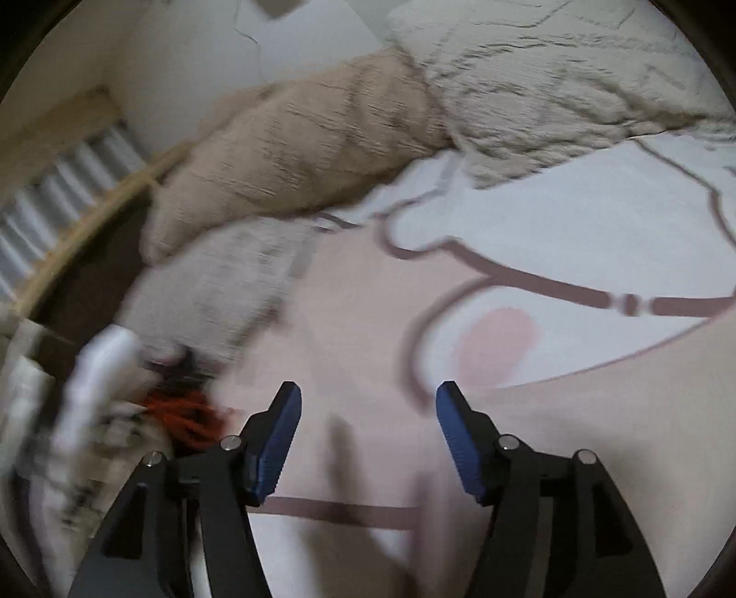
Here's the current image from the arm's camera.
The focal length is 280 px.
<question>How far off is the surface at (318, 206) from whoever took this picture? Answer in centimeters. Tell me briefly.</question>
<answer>The distance from the camera to the surface at (318, 206) is 33.7 centimeters.</answer>
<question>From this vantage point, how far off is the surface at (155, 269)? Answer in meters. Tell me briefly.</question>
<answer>The camera is separated from the surface at (155, 269) by 0.368 meters.</answer>
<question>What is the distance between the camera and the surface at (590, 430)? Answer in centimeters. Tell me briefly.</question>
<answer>Looking through the camera, the surface at (590, 430) is about 7.7 centimeters away.</answer>
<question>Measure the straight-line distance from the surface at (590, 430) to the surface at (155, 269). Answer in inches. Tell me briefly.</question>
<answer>The distance of the surface at (590, 430) from the surface at (155, 269) is about 21.0 inches.</answer>
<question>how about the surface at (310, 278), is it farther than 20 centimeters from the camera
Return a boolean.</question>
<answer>true</answer>
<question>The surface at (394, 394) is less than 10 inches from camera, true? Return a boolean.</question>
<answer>true</answer>
